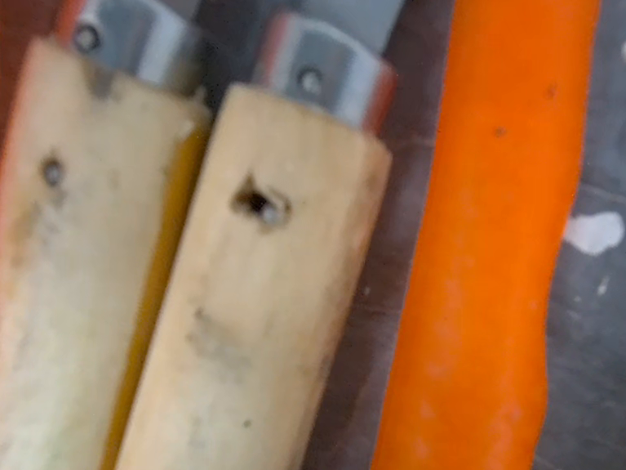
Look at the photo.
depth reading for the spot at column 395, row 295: 8cm
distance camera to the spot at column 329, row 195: 6cm
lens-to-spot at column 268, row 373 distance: 6cm
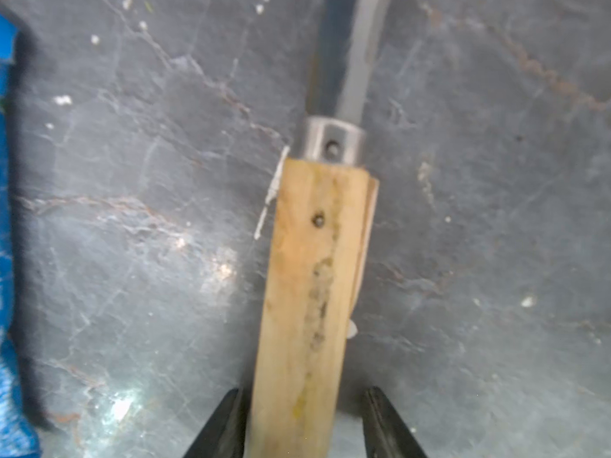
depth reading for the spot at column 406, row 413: 10cm
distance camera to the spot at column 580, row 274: 8cm
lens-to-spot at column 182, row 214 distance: 8cm
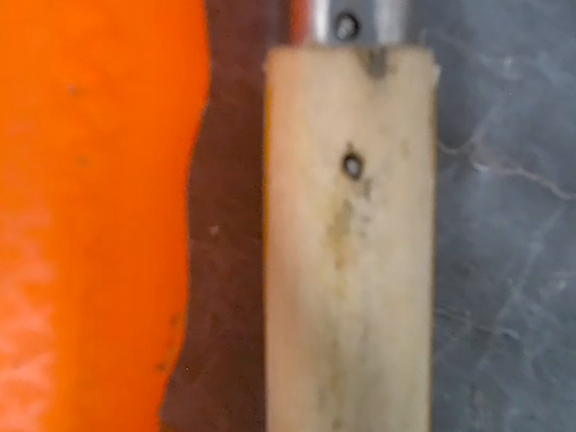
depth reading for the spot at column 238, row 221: 8cm
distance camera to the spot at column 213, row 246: 9cm
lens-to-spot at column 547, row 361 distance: 8cm
